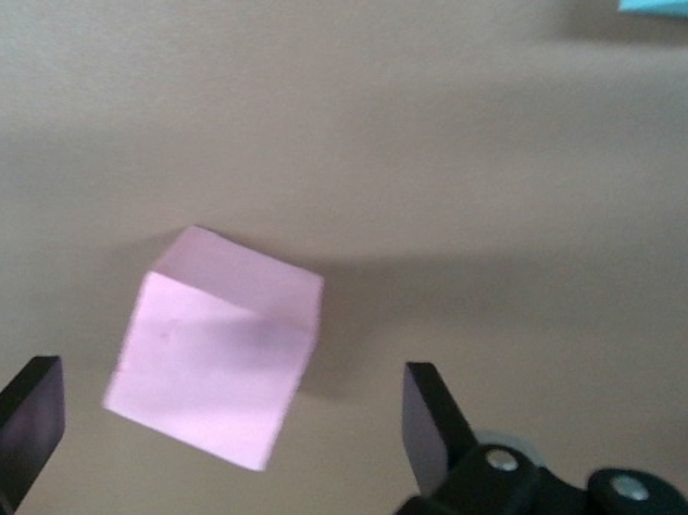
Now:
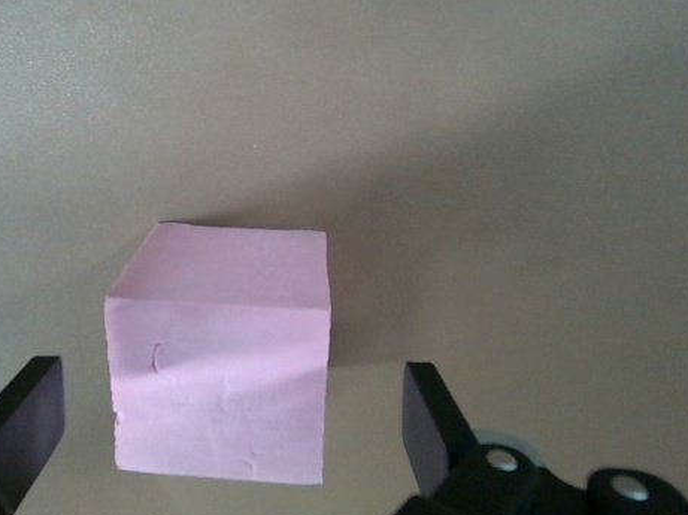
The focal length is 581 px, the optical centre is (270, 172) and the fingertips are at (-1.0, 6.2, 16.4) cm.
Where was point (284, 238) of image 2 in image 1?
[290, 271]
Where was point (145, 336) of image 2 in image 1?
[167, 310]
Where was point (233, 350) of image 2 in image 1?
[230, 343]
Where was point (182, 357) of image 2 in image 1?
[190, 336]
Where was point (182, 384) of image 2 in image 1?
[182, 357]
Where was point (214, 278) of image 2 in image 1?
[231, 284]
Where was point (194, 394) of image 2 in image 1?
[188, 368]
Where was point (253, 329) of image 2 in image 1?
[252, 332]
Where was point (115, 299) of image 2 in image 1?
[155, 274]
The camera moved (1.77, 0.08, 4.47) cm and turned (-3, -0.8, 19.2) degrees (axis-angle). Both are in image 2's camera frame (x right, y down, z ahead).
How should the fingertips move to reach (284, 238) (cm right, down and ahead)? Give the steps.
In image 1: (290, 271)
Lens distortion: small
With the camera's turn undone = (290, 271) rotated by (3, 0.8, -19.2) degrees = (324, 227)
Shift in x = 324 - 284 = 40 px
Pixels from centre = 324 - 270 = 54 px
Depth = (focal length × move right - pixels from centre × move ahead) / shift = (581 × 1.77 - 54 × 4.47) / 40 = (1028.37 - 241.38) / 40 = 786.99 / 40 = 19.7 cm
Right of the camera = (x - centre x) × depth / focal length = (284 - 270) × 19.7 / 581 = 0.5 cm
Down from the camera = (y - centre y) × depth / focal length = (238 - 172) × 19.7 / 581 = 2.2 cm
Offset = (right, down, depth) - fingertips = (0.5, 2.2, 19.7) - (-1.0, 6.2, 16.4) = (1.5, -4.0, 3.3) cm
Would closing now pinch that exact spot? no
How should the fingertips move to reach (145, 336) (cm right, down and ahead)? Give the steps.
In image 1: (167, 310)
Lens distortion: small
With the camera's turn undone = (167, 310) rotated by (3, 0.8, -19.2) degrees = (222, 303)
Shift in x = 222 - 145 = 77 px
Pixels from centre = 222 - 270 = -48 px
Depth = (focal length × move right - pixels from centre × move ahead) / shift = (581 × 1.77 - (-48) × 4.47) / 77 = (1028.37 - (-214.56)) / 77 = 1242.93 / 77 = 16.1 cm
Right of the camera = (x - centre x) × depth / focal length = (145 - 270) × 16.1 / 581 = -3.5 cm
Down from the camera = (y - centre y) × depth / focal length = (336 - 172) × 16.1 / 581 = 4.5 cm
Offset = (right, down, depth) - fingertips = (-3.5, 4.5, 16.1) - (-1.0, 6.2, 16.4) = (-2.5, -1.7, -0.3) cm
Would closing now pinch that exact spot? maybe
